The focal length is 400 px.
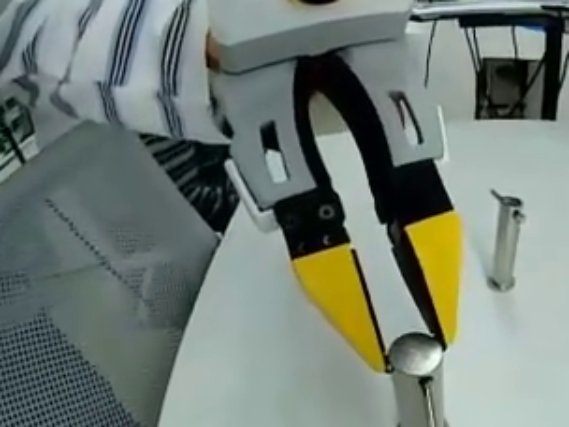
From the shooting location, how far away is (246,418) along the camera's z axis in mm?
194

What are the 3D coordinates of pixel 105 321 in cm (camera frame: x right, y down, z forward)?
(-13.9, 6.7, 27.1)

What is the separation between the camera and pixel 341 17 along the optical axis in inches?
5.26

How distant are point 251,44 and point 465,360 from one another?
0.603 ft

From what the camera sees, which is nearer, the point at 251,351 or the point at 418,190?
the point at 418,190

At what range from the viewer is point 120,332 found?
0.906ft

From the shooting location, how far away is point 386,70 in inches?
5.92

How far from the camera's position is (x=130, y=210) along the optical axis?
316mm

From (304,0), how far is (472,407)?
0.623ft

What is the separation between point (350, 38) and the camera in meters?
0.146

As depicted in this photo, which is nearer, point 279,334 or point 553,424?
point 553,424

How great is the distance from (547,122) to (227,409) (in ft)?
1.748

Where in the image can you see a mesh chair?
(10, 422)

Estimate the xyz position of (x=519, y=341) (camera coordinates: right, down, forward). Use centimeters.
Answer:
(12.8, 6.8, 18.1)

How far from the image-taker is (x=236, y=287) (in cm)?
29.8

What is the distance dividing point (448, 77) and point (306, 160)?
177.8 cm

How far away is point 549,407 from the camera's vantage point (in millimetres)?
142

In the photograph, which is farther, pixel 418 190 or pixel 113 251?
pixel 113 251
